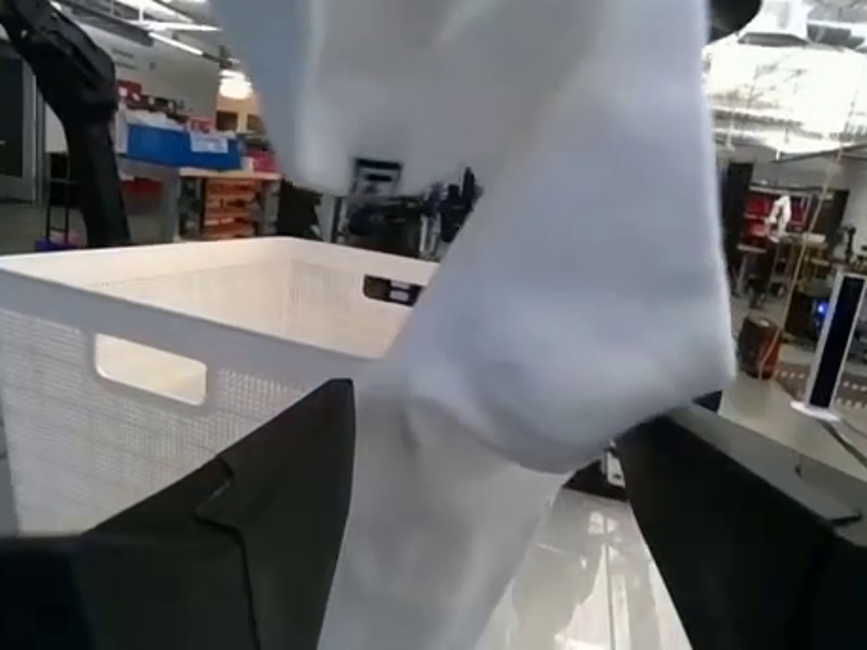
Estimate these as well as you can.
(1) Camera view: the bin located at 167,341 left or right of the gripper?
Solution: left
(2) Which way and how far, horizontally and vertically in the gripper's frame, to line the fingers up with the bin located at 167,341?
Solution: left by 158 millimeters, down by 85 millimeters
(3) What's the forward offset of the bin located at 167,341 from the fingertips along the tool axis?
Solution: approx. 222 millimeters
